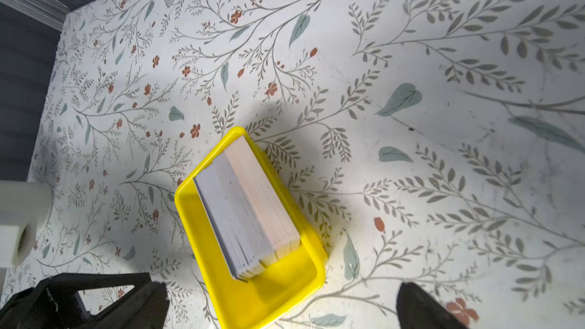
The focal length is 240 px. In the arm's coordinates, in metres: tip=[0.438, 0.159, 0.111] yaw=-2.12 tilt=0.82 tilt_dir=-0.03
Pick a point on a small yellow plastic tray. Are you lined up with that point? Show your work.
Small yellow plastic tray: at (251, 303)
Where the gripper would land if lowered vertically: (347, 261)
Error right in the image: about -0.075 m
Error up in the image: about -0.034 m
Image right, in the arm's axes = (cos(yaw), sin(yaw)) = (cos(-2.12), sin(-2.12)) = (-0.522, -0.853)
Image up, in the arm's axes = (-sin(yaw), cos(yaw)) = (0.853, -0.522)
Move = error right * image right + error up * image up = -0.075 * (-0.522, -0.853) + (-0.034) * (0.853, -0.522) = (0.010, 0.082) m
Goal = tip + move = (0.438, 0.159) + (0.010, 0.082) = (0.448, 0.241) m
Distance to move = sqrt(0.010^2 + 0.082^2) = 0.083 m
Lined up (within 0.02 m)? 0.083 >= 0.02, so no
